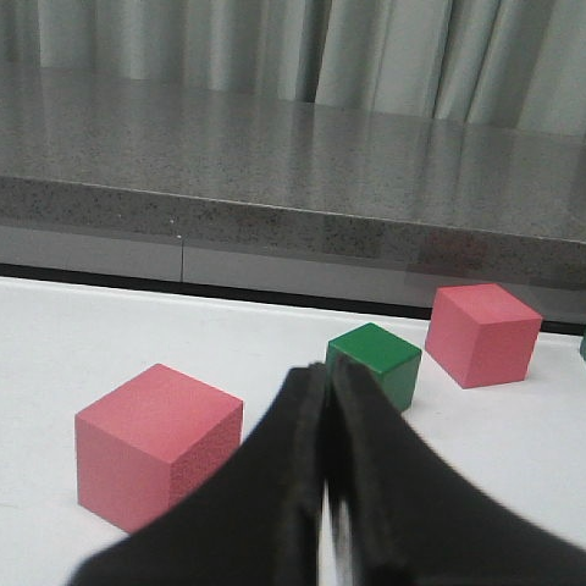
<question>To keep clear of the pink cube at (164, 430), should the operator jog the gripper to the right or left, as seen in the camera image?</question>
<answer>Right.</answer>
<question>Would pulling the pink cube at (164, 430) to the left bring it closer to the centre of the photo?</question>
<answer>No.</answer>
<question>Suppose the green cube at (392, 359) were carried across to the other side of the gripper. Would the gripper then be to the right of it, as the camera sees it?</question>
<answer>Yes.</answer>
<question>If this photo were printed across a two-page spread, which page would the green cube at (392, 359) be on, right or left?</question>
<answer>Right.</answer>
